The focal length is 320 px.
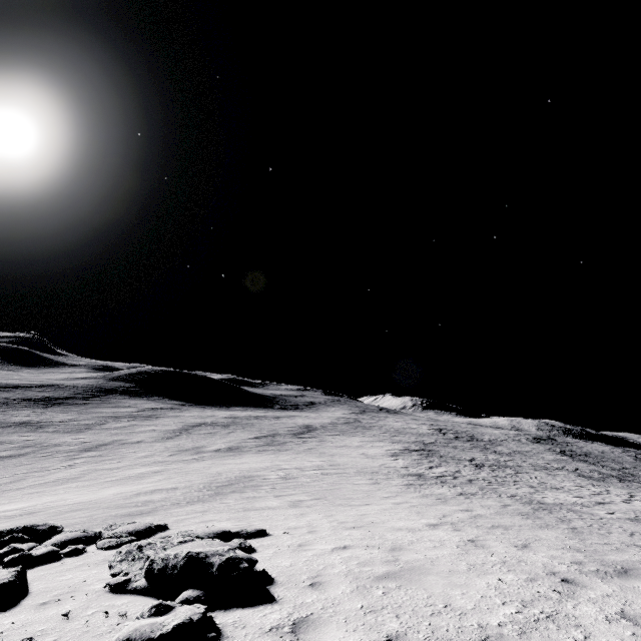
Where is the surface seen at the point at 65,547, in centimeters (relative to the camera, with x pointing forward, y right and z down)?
(842, -670, 596)

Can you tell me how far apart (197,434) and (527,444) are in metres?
59.7

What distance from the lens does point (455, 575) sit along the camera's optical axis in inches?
217

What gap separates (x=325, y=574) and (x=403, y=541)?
3073 millimetres

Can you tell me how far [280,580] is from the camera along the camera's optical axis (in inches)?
215

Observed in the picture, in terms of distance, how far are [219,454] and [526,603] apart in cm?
3360

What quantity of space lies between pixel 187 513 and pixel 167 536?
4.41m

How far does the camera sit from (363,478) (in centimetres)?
2219

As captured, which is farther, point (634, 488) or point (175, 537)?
point (634, 488)

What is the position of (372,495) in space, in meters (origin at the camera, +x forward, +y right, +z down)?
(15.75, 2.53, 8.59)

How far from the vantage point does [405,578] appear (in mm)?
5348

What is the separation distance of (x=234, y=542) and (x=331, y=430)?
51.3m

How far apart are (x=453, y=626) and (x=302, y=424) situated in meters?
60.6

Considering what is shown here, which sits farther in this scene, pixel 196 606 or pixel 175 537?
pixel 175 537

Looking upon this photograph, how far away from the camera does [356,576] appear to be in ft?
17.9

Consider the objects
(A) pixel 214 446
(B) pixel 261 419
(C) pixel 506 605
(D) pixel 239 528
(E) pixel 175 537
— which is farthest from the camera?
(B) pixel 261 419

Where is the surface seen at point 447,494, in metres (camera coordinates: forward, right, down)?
(16.58, 6.55, 8.99)

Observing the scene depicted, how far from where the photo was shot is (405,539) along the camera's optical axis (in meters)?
8.02

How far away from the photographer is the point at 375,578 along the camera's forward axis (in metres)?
5.35

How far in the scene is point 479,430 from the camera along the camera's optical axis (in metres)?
76.8

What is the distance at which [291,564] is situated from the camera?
6.27 meters

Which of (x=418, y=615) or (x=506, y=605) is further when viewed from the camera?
(x=506, y=605)

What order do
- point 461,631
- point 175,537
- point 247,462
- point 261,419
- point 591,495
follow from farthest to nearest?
point 261,419, point 247,462, point 591,495, point 175,537, point 461,631
